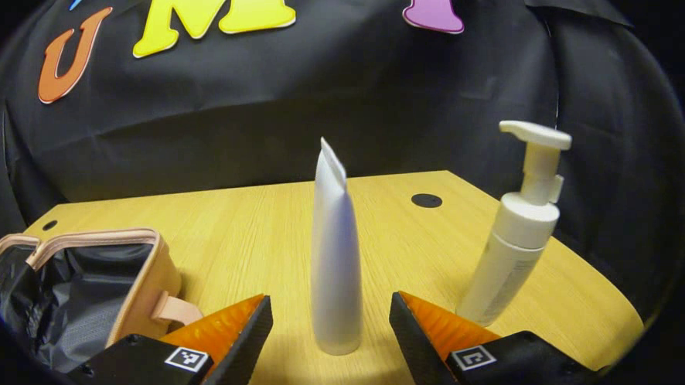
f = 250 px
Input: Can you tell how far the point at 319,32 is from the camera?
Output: approximately 33 cm
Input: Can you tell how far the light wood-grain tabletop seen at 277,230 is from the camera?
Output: approximately 31 cm
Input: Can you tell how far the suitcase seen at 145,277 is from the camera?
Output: approximately 13 cm
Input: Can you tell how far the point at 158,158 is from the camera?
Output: approximately 38 cm
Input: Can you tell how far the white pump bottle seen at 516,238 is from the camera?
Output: approximately 11 cm
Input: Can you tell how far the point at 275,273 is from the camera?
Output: approximately 23 cm
